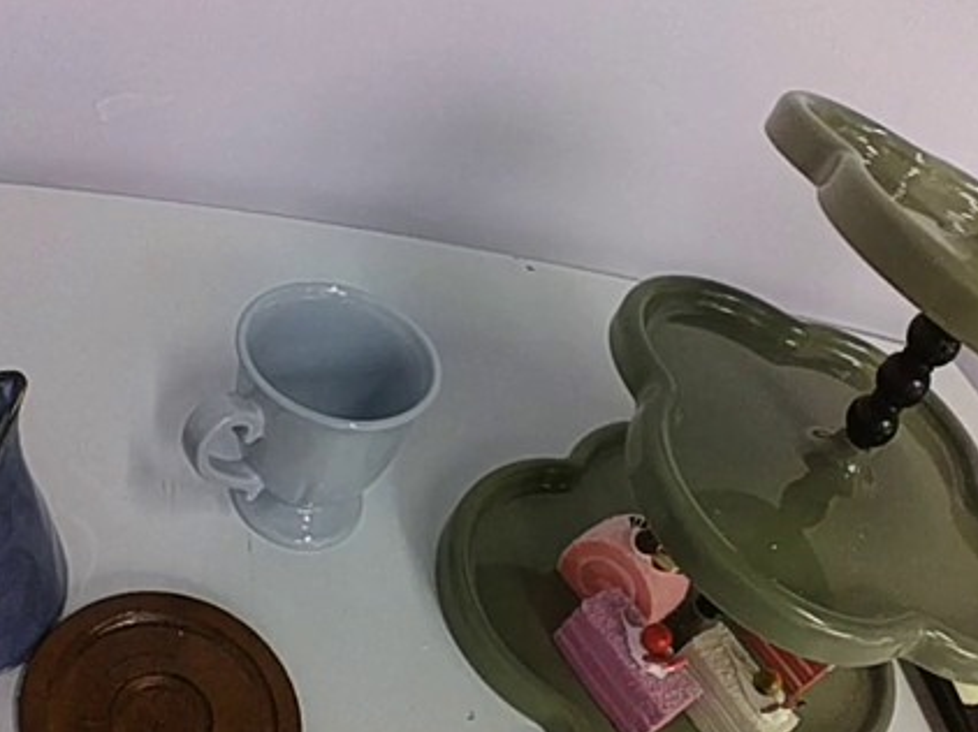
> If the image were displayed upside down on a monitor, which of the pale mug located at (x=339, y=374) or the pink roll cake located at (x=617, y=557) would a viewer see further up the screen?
the pink roll cake
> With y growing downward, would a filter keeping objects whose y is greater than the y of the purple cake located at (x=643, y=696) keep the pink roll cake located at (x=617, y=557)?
no
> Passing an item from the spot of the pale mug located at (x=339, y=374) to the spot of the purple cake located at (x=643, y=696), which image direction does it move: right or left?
right
